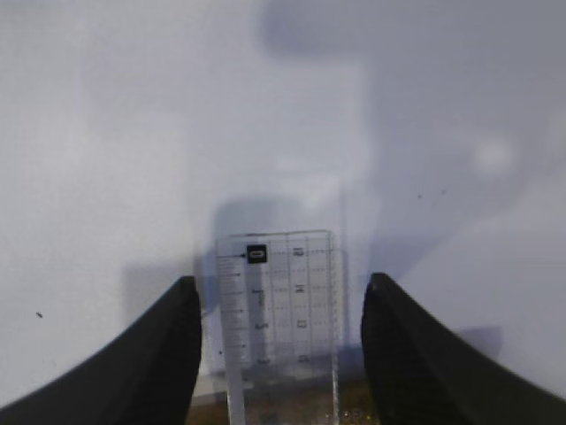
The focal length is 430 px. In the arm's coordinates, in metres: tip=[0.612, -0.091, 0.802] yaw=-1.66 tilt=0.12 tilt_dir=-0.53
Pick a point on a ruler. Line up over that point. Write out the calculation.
Ruler: pixel (276, 276)
Where the gripper would land: (280, 286)
Offset right in the image ≈ -0.001 m
Offset up in the image ≈ 0.003 m
Image right, in the arm's axes = (cos(yaw), sin(yaw)) = (cos(-1.66), sin(-1.66)) = (-0.089, -0.996)
Image up, in the arm's axes = (-sin(yaw), cos(yaw)) = (0.996, -0.089)
Move = offset right × image right + offset up × image up = -0.001 × (-0.089, -0.996) + 0.003 × (0.996, -0.089) = (0.003, 0.001) m
Goal = tip + move = (0.612, -0.091) + (0.003, 0.001) = (0.615, -0.090) m
Length of the move = √(0.003² + 0.001²) = 0.003 m
Lined up to begin with (within 0.02 m)? 0.003 < 0.02, so yes
